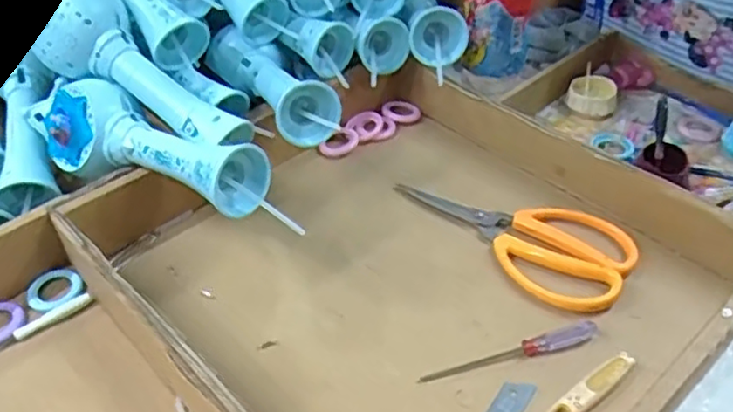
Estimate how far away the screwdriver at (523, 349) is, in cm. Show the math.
Opposite edges: (419, 382), (597, 325)
Real span parallel to the image plane ≈ 12.0 cm
Apparent span = √((597 - 419)² + (382 - 325)²) = 187 px
Focal length ≈ 660 px
Distance = focal length × real span / apparent span = 660 × 12.0 / 187 = 42.4 cm
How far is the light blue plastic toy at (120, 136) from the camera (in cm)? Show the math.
Opposite edges: (27, 111), (304, 234)
Real span parallel to the image plane ≈ 22.4 cm
Apparent span = √((304 - 27)² + (234 - 111)²) = 303 px
Distance = focal length × real span / apparent span = 660 × 22.4 / 303 = 48.8 cm
